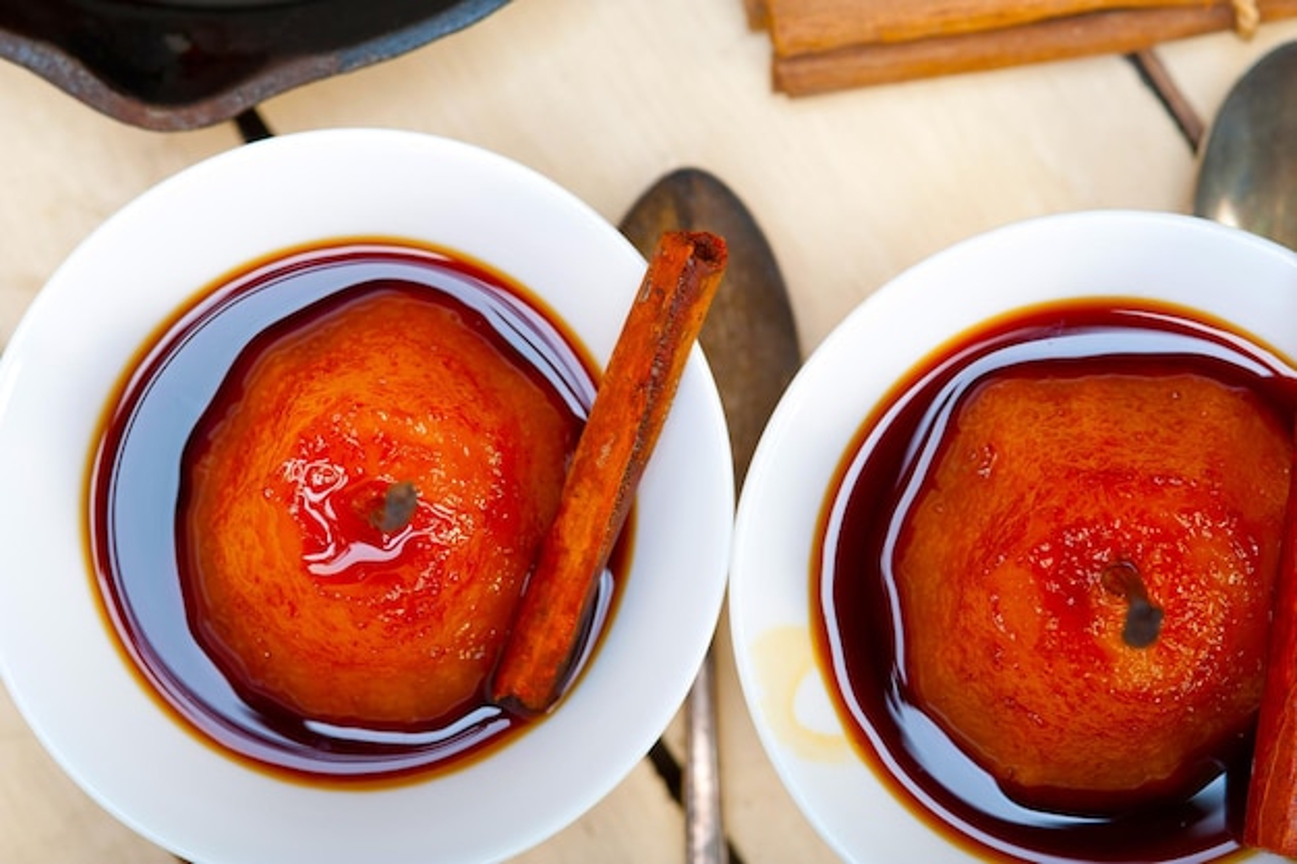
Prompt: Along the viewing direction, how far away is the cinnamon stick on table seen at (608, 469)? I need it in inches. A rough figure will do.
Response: 14 inches

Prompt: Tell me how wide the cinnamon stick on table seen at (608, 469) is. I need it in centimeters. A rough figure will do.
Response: 1 centimeter

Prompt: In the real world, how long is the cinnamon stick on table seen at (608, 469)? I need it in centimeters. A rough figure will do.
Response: 8 centimeters

